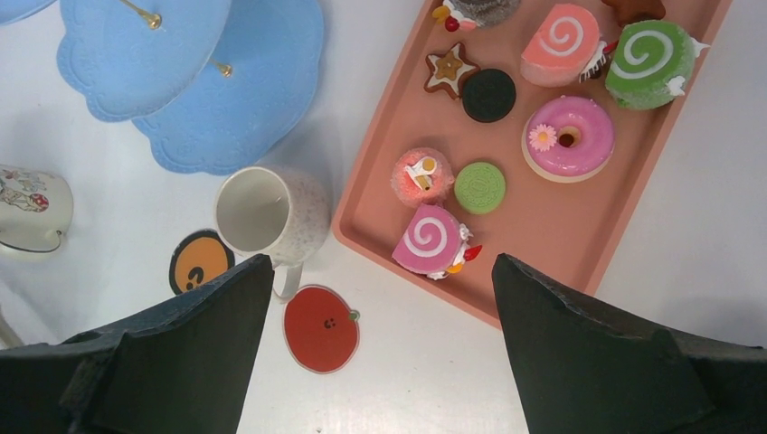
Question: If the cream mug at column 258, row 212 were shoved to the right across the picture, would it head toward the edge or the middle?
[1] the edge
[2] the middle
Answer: [2]

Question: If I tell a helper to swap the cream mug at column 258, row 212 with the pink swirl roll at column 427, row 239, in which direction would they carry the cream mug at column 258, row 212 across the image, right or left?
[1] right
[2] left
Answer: [1]

